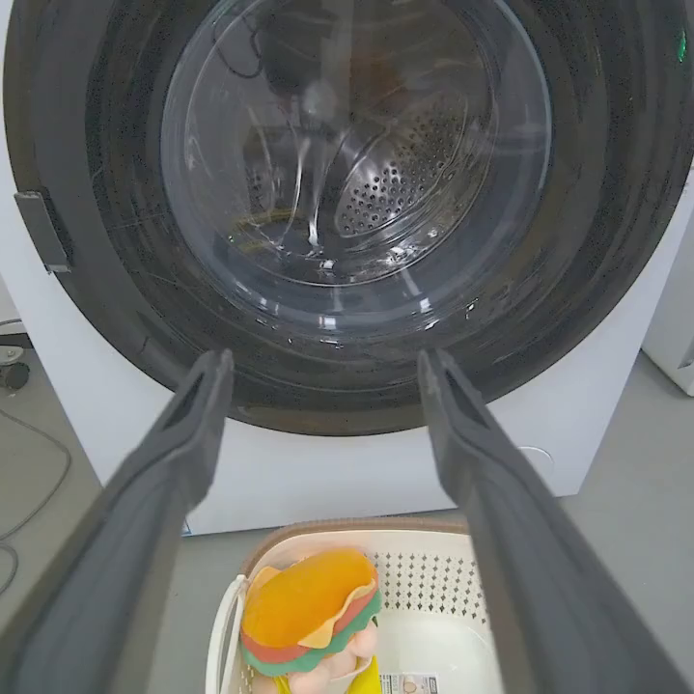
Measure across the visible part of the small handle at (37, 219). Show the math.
Real size ≈ 6.2 cm
Edges: (25, 190), (59, 273)
Size in the image = √((59 − 25)² + (273 − 190)²) = 90 px
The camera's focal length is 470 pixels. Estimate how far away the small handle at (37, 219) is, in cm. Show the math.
Distance from the camera = focal length × real size ÷ size in the image = 470 × 6.2 ÷ 90 = 32.4 cm
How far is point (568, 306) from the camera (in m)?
0.404
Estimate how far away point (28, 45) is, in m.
0.280
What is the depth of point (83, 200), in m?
0.340
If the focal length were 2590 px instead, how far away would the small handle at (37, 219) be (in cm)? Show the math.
Distance from the camera = focal length × real size ÷ size in the image = 2590 × 6.2 ÷ 90 = 178.4 cm
